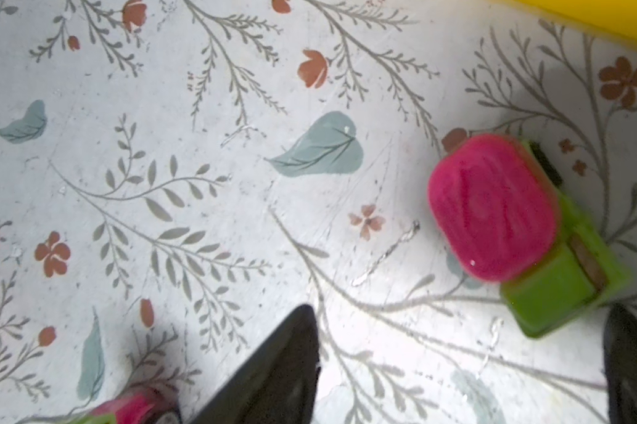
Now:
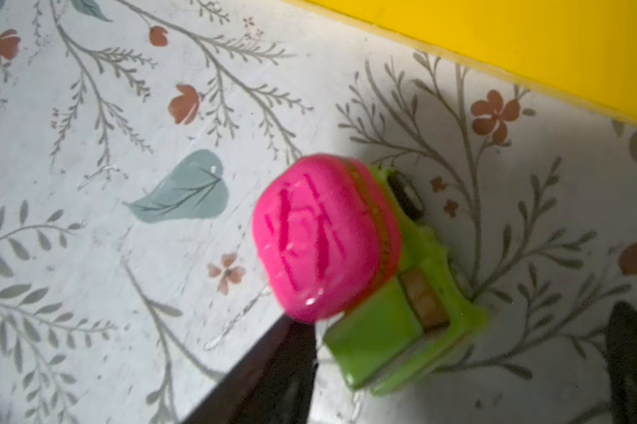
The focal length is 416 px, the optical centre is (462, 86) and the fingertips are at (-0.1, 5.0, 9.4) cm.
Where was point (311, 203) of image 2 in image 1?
[490, 184]
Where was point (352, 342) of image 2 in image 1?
[531, 298]
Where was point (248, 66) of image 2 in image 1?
[373, 33]
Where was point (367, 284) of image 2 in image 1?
[545, 252]
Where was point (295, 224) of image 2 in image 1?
[475, 201]
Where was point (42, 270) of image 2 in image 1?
[197, 216]
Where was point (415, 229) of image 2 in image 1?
[561, 197]
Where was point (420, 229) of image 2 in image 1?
[565, 196]
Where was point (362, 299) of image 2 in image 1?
[539, 263]
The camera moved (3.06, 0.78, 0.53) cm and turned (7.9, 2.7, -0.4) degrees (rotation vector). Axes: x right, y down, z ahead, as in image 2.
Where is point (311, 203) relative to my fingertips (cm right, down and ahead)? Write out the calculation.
Same point in image 1: (490, 184)
Lens distortion: small
Corrected for the turn = (490, 184) rotated by (-7.9, -2.7, 0.4) degrees = (470, 247)
Disparity in x = 470 − 311 = 159 px
Pixels from centre = 470 − 462 = 8 px
Depth = (focal length × move right − pixels from centre × move ahead) ÷ disparity = (416 × 3.06 − 8 × 0.53) ÷ 159 = (1272.96 − 4.24) ÷ 159 = 1268.72 ÷ 159 = 8.0 cm
Right of the camera = (x − centre x) × depth ÷ focal length = (311 − 462) × 8.0 ÷ 416 = -2.9 cm
Down from the camera = (y − centre y) × depth ÷ focal length = (203 − 86) × 8.0 ÷ 416 = 2.2 cm
From the fingertips = (right, down, depth) − fingertips = (-2.9, 2.2, 8.0) − (-0.1, 5.0, 9.4) = (-2.8, -2.8, -1.4) cm
Between the fingers? no
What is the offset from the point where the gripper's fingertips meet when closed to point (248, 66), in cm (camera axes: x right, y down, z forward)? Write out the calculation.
Same point in image 1: (373, 33)
Lens distortion: small
Corrected for the turn = (373, 33) rotated by (-7.9, -2.7, 0.4) degrees = (353, 90)
Disparity in x = 353 − 248 = 105 px
Pixels from centre = 353 − 462 = -109 px
Depth = (focal length × move right − pixels from centre × move ahead) ÷ disparity = (416 × 3.06 − (-109) × 0.53) ÷ 105 = (1272.96 − (-57.77)) ÷ 105 = 1330.73 ÷ 105 = 12.7 cm
Right of the camera = (x − centre x) × depth ÷ focal length = (248 − 462) × 12.7 ÷ 416 = -6.5 cm
Down from the camera = (y − centre y) × depth ÷ focal length = (66 − 86) × 12.7 ÷ 416 = -0.6 cm
From the fingertips = (right, down, depth) − fingertips = (-6.5, -0.6, 12.7) − (-0.1, 5.0, 9.4) = (-6.4, -5.6, 3.3) cm
Between the fingers? no
